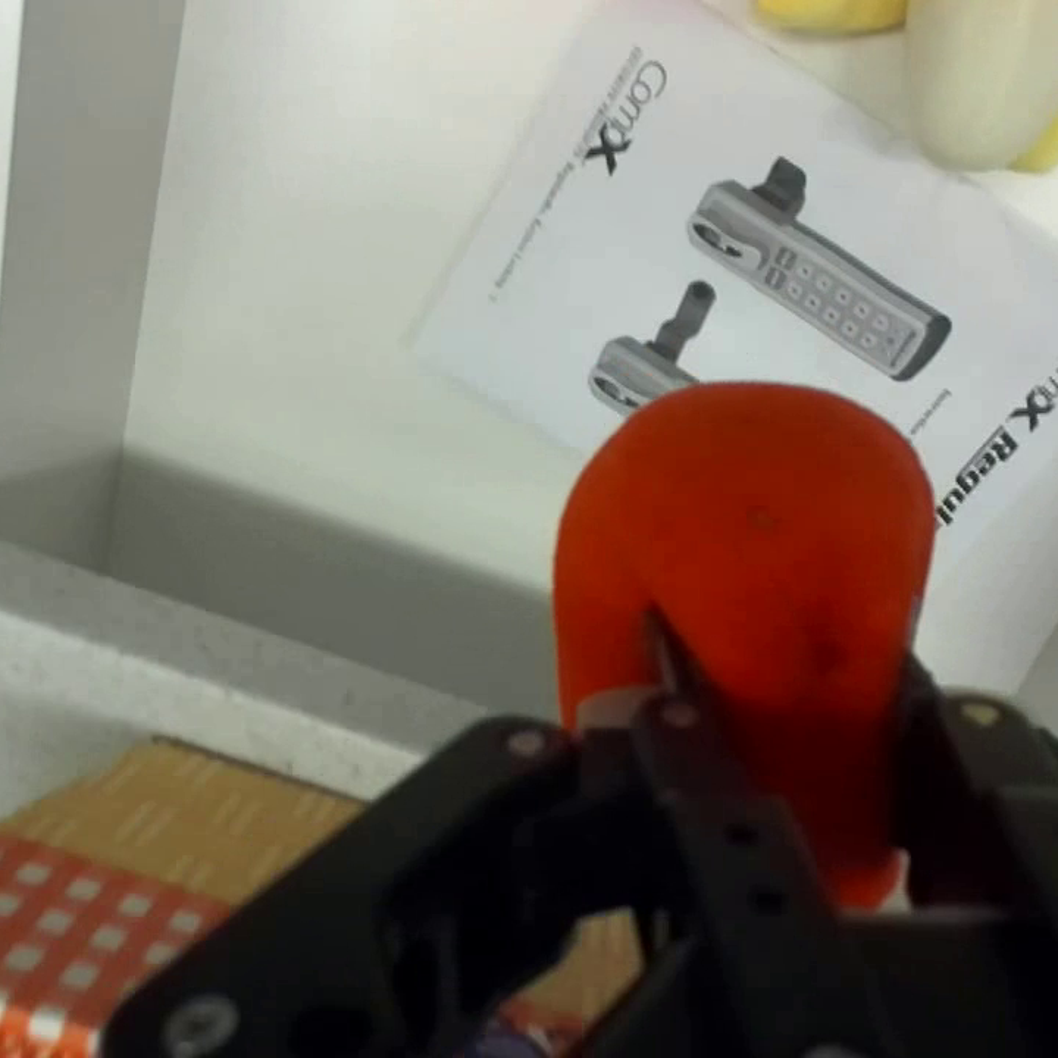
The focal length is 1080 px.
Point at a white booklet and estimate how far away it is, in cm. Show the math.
Position in the image: (725, 237)
Edges: (519, 151), (1025, 486)
Apparent size = √((1025 - 519)² + (486 - 151)²) = 607 px
True size ≈ 21.5 cm
Depth = focal length × true size / apparent size = 1080 × 21.5 / 607 = 38.3 cm
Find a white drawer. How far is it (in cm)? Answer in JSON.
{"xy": [235, 156], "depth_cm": 38.0}
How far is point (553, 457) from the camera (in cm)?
41.2
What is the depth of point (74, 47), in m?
0.307
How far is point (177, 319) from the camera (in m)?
0.410
